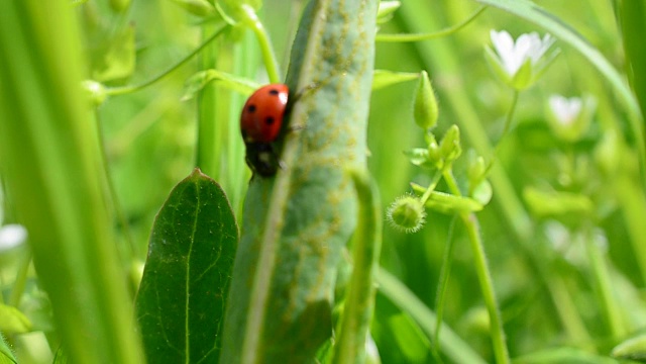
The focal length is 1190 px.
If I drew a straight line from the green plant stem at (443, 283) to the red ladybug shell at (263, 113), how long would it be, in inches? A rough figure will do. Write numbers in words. one inch
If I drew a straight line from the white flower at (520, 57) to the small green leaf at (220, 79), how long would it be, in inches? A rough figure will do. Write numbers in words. one inch
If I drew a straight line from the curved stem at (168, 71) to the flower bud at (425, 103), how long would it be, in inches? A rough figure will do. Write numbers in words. one inch
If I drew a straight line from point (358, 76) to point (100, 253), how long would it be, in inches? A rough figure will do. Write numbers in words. one inch
